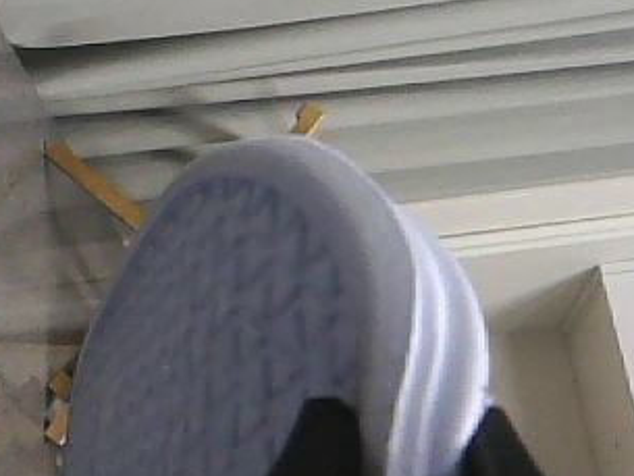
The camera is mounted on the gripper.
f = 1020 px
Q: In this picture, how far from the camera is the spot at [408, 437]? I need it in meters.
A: Roughly 0.101 meters
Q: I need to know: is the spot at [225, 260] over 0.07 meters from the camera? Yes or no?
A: Yes
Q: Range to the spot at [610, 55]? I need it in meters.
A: Roughly 1.084 meters
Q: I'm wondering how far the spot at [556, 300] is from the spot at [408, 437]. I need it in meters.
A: Roughly 1.721 meters
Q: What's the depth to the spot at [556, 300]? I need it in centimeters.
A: Roughly 177.1 centimeters
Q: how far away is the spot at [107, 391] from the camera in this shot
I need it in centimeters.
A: Roughly 19.8 centimeters
